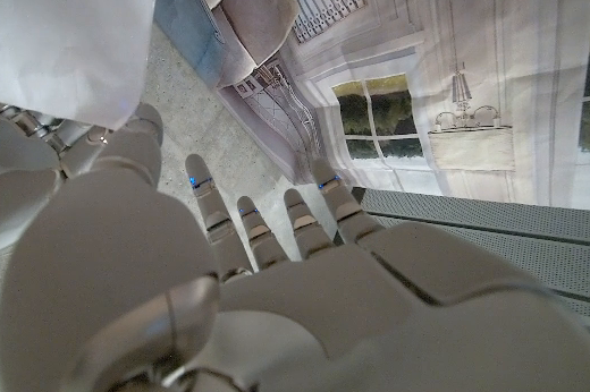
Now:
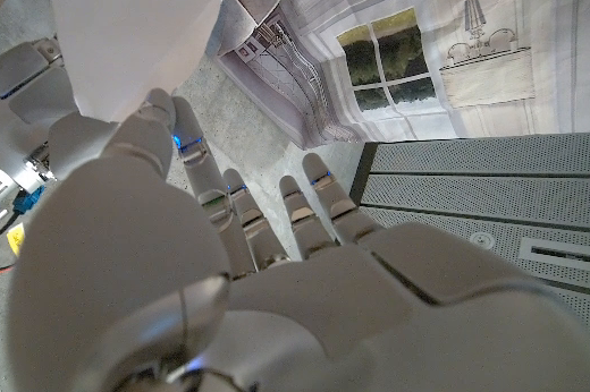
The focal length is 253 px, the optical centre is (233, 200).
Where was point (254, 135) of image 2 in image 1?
[247, 166]
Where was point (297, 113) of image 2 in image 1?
[290, 150]
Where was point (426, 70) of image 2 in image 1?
[414, 131]
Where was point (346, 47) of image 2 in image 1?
[340, 98]
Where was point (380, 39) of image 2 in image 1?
[373, 96]
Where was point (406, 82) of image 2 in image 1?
[396, 139]
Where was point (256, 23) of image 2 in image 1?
[256, 64]
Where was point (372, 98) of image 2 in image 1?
[363, 148]
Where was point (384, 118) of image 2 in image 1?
[373, 168]
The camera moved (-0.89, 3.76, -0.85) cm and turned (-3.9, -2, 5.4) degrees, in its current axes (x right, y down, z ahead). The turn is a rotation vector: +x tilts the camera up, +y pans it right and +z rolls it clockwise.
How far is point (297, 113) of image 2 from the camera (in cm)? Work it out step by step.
Match in image 1: (290, 150)
Lens distortion: small, but non-square pixels can throw off triangulation
Estimated depth ≈ 88.4 cm
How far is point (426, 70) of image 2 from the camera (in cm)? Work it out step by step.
Match in image 1: (414, 131)
Lens distortion: small, but non-square pixels can throw off triangulation
Estimated depth ≈ 49.0 cm
